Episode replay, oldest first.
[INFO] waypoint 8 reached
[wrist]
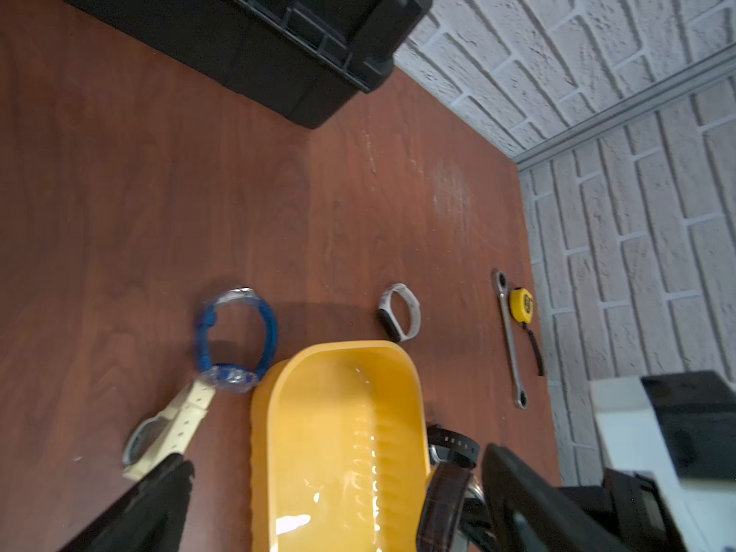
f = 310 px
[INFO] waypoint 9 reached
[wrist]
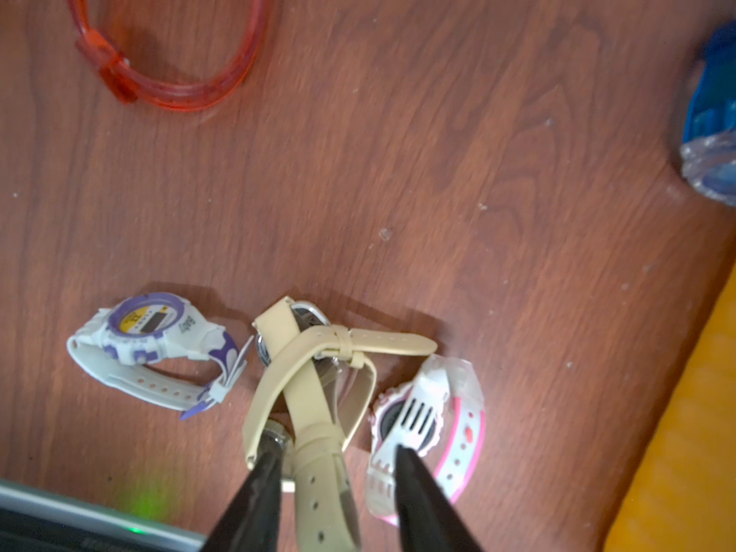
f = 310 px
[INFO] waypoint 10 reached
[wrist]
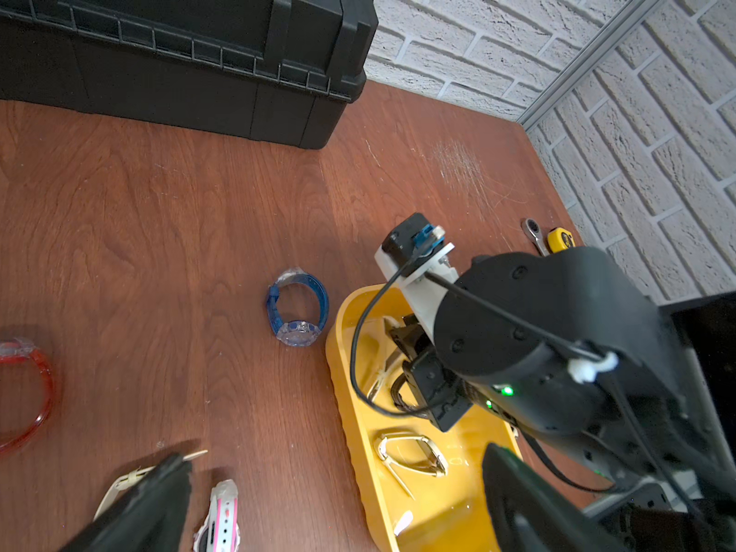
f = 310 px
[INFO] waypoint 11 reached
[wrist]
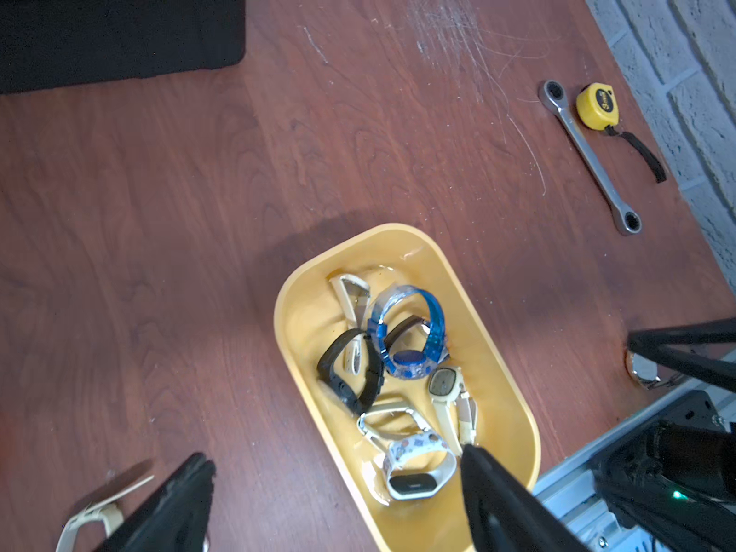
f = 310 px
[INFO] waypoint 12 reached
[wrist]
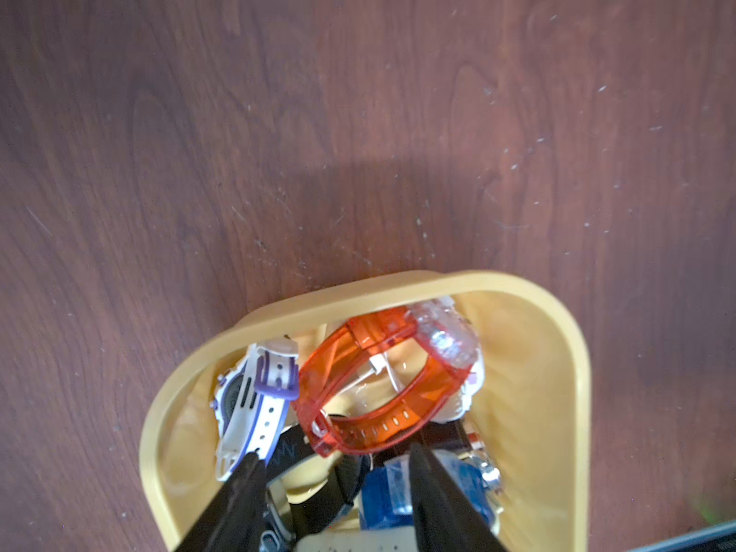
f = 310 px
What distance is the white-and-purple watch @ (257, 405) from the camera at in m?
0.118 meters
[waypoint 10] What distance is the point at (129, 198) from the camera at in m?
0.301 meters
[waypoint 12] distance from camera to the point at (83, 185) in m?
0.131 meters
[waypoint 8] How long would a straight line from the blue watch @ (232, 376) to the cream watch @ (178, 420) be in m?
0.043 meters
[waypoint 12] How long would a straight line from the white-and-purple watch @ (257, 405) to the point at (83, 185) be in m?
0.123 meters
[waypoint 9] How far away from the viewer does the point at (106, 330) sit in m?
0.106 meters
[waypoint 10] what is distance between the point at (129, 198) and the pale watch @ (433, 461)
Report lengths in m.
0.407 meters
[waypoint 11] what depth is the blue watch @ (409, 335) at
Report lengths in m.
0.315 meters
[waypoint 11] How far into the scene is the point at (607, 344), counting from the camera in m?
0.409 meters
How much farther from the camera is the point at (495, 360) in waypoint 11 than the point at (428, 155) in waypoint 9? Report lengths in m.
0.152 meters
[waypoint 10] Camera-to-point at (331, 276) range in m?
0.374 meters
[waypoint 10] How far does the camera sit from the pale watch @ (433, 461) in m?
0.327 meters
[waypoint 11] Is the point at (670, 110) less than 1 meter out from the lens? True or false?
true
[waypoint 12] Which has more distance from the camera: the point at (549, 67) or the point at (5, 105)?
the point at (549, 67)
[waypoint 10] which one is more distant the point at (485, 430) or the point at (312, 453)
the point at (485, 430)
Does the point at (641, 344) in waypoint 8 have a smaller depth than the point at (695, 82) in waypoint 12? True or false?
false
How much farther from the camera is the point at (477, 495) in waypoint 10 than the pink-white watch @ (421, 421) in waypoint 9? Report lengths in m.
0.200 meters
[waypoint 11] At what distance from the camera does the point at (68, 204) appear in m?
0.260 meters
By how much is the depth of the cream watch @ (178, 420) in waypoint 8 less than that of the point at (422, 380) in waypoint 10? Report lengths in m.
0.063 meters
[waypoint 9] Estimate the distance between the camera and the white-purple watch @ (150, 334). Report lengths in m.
0.106 meters
